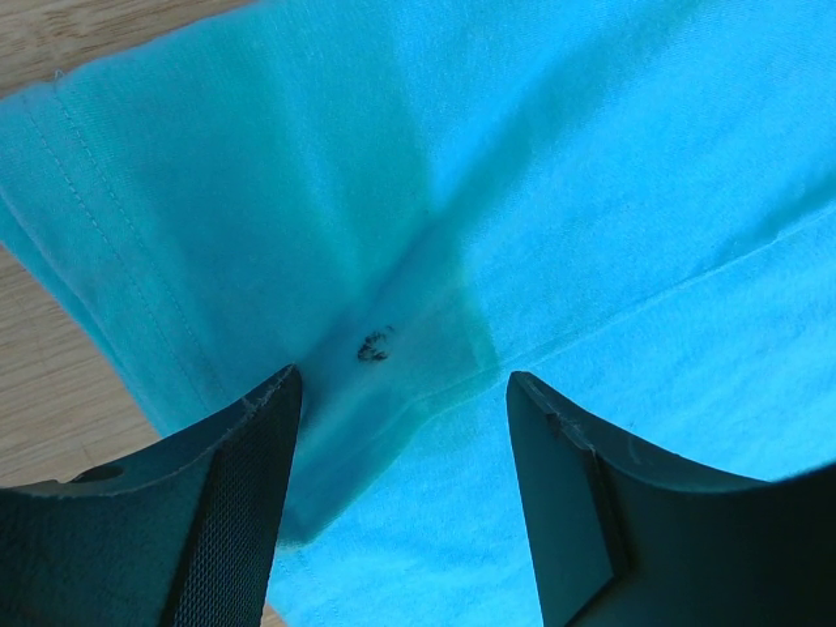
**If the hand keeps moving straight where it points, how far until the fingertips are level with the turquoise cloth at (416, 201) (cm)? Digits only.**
3.6

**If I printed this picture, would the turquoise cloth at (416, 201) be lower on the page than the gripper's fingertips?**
No

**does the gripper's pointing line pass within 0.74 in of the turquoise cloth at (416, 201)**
No

